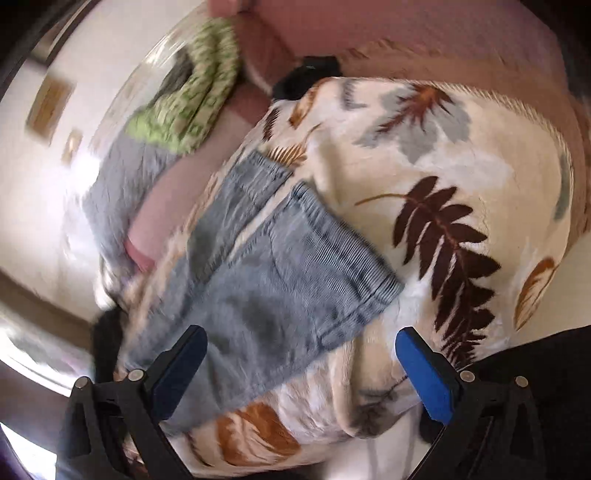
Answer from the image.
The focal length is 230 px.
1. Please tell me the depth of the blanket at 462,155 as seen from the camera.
122 millimeters.
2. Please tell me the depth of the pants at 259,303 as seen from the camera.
200 millimeters.
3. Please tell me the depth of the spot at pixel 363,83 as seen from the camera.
256 millimeters.
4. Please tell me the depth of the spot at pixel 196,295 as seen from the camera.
304 millimeters.
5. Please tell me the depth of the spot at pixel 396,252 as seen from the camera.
138 millimeters.
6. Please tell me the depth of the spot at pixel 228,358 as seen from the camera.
206 millimeters.
